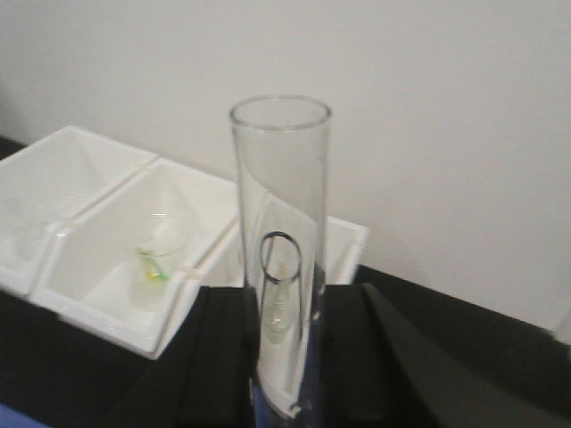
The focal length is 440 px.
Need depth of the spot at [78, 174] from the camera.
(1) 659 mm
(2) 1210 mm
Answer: (1) 659 mm
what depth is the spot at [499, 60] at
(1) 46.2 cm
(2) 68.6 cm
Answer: (1) 46.2 cm
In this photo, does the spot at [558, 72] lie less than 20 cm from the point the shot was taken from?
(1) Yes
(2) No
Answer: (2) No
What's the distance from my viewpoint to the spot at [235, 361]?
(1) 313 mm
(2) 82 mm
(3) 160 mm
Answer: (2) 82 mm
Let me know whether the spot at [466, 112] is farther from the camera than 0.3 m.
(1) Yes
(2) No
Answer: (1) Yes
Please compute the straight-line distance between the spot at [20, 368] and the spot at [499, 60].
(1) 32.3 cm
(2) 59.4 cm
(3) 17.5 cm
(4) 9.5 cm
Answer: (2) 59.4 cm
